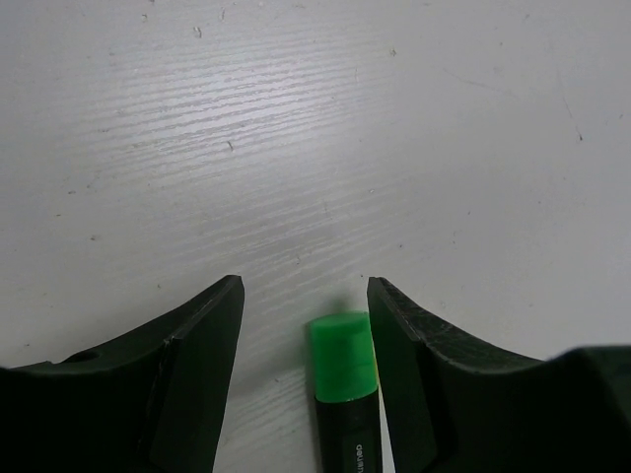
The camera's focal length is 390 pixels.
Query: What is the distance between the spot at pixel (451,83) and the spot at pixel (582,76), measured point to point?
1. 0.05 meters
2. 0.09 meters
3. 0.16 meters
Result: 2.
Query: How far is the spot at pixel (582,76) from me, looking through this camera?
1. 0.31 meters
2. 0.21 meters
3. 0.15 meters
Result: 2.
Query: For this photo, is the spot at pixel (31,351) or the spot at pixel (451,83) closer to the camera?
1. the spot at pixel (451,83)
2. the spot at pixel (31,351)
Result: 2.
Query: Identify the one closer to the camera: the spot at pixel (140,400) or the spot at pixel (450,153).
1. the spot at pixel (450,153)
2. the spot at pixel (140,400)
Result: 2.
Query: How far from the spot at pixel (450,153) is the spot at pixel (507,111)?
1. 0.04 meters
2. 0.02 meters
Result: 1.
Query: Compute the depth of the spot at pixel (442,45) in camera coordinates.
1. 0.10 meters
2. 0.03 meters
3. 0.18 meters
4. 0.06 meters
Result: 3.
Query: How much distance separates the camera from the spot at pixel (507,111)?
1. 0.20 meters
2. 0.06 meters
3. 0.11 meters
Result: 1.
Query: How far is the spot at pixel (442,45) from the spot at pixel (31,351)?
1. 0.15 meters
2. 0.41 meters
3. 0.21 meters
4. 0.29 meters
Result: 3.
